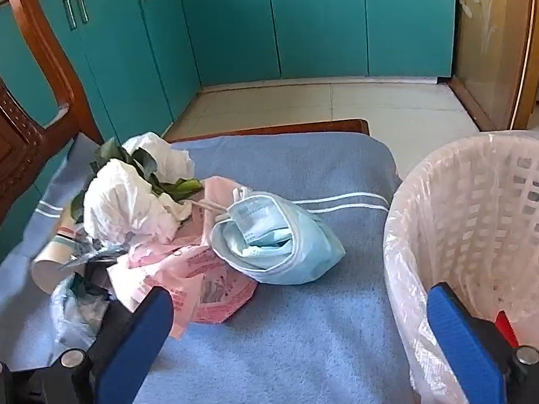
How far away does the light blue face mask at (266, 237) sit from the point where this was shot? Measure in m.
0.219 m
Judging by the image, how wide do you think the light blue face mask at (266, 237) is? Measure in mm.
54 mm
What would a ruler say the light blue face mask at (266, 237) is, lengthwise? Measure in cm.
7.8 cm
